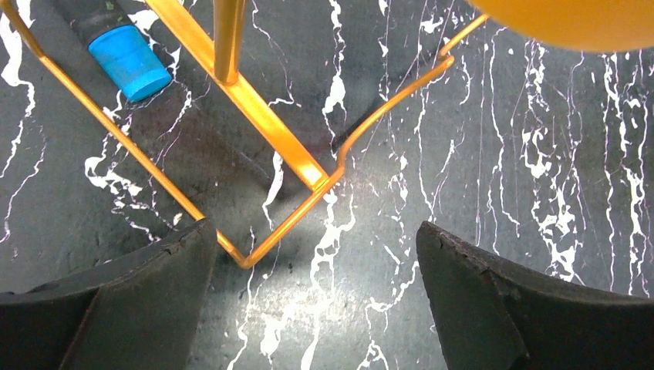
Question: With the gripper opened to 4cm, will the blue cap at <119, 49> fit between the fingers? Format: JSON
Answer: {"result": true}

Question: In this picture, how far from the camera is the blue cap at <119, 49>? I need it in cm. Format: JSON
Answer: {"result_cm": 17.2}

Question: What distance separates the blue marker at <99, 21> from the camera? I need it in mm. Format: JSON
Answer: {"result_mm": 170}

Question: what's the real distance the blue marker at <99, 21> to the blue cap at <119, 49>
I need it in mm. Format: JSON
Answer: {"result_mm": 17}

